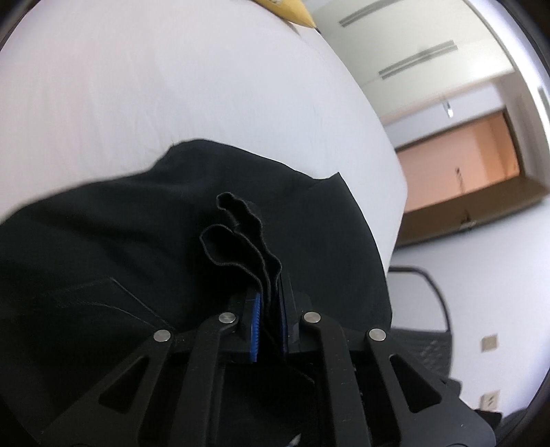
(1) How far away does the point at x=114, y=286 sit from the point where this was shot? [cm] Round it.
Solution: 11 centimeters
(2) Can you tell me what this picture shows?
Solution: A gripper with dark fingers reaches toward a piece of black fabric lying on a white surface, with a pale room tilted in the background.
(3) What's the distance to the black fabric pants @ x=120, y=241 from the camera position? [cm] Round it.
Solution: 12 centimeters
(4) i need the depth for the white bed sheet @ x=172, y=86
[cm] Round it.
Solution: 18 centimeters
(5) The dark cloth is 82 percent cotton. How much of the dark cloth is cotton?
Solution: The dark cloth is 82 percent cotton.
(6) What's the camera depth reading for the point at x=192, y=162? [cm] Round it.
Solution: 17 centimeters
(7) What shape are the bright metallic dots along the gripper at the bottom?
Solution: Small and round
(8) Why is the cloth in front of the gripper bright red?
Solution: The cloth in front of the gripper is actually black, not red.
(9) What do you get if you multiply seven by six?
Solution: Seven multiplied by six is forty-two.
